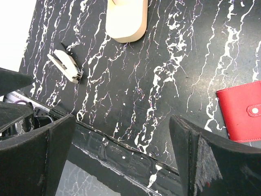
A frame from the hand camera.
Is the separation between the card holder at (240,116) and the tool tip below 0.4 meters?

Yes

